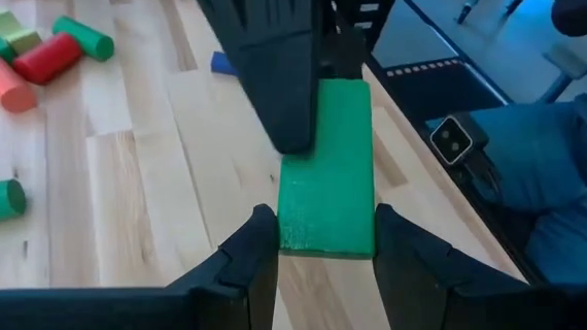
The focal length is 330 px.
Input: 6.4 cm wide hole, the block near (325,167) pass or not
Return JSON.
Output: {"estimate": true}
Input: Please tell me the depth of the block near (325,167) as seen from the camera. Give it in cm. Return JSON.
Output: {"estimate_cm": 10.5}
